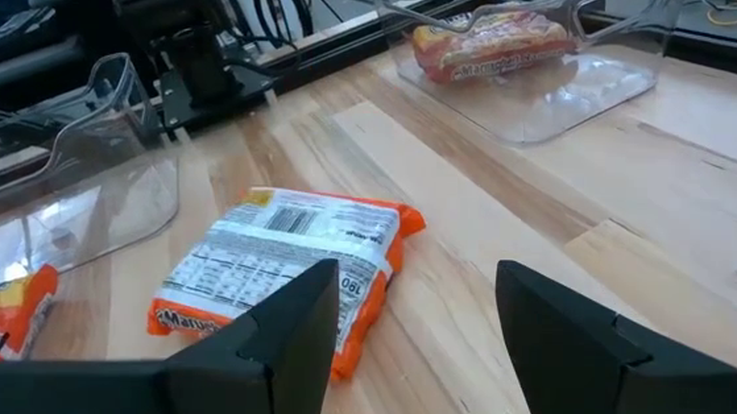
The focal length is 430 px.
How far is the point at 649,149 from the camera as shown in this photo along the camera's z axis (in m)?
0.295

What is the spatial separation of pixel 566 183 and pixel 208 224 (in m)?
0.278

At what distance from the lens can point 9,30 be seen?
0.729 m

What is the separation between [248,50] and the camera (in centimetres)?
61.7

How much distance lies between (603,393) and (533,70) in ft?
0.943

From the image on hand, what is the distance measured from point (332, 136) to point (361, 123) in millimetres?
32

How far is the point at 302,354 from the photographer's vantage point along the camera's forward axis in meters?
0.077

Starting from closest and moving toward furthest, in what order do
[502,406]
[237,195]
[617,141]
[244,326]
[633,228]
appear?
1. [244,326]
2. [502,406]
3. [633,228]
4. [617,141]
5. [237,195]

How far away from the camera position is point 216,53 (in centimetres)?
48.7

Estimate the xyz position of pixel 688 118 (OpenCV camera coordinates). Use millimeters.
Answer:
(237, -66, 310)

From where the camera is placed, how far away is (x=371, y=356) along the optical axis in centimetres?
22.6

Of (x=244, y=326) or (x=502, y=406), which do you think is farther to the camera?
(x=502, y=406)

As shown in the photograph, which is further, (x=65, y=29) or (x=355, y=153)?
(x=65, y=29)

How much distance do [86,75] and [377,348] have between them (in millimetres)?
743

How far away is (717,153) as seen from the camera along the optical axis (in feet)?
0.906

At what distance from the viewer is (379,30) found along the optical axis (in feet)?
1.986

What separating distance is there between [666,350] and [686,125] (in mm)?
316

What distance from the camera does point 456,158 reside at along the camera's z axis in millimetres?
344

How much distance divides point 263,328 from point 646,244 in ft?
0.787

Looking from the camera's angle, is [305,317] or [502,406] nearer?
[305,317]

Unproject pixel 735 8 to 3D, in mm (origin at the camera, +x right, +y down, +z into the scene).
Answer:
(1805, -977, 2055)

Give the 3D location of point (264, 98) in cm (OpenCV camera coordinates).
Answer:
(-12.4, -13.0, 51.4)

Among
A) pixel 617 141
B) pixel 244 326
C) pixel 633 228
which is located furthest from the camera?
pixel 617 141
